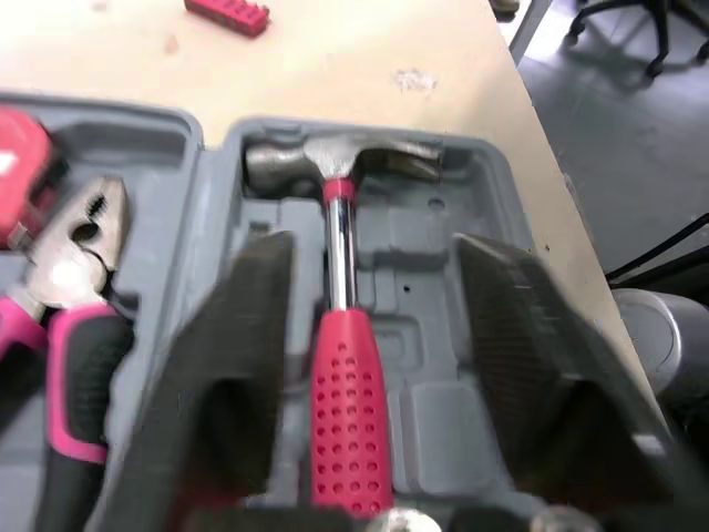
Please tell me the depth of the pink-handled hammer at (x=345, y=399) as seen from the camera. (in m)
0.122 m.

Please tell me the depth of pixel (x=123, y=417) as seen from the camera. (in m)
0.112 m.

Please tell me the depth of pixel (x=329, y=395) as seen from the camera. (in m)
0.124 m.

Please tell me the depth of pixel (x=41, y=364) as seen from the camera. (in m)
0.127 m.

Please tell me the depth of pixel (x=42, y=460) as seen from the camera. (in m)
0.116 m.

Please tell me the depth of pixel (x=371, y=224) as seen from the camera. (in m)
0.160 m.

